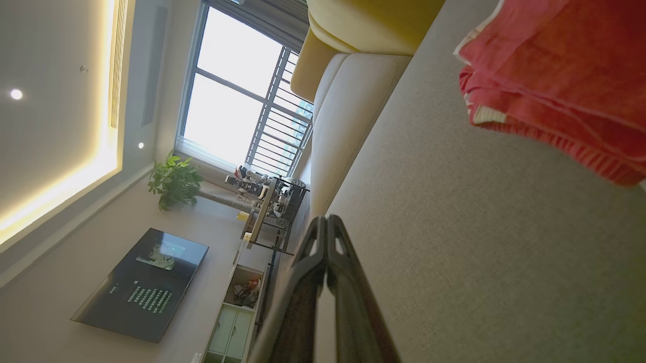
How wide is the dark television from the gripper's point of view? Roughly 0.78 m
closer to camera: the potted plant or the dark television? The dark television
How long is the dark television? Roughly 1.21 m
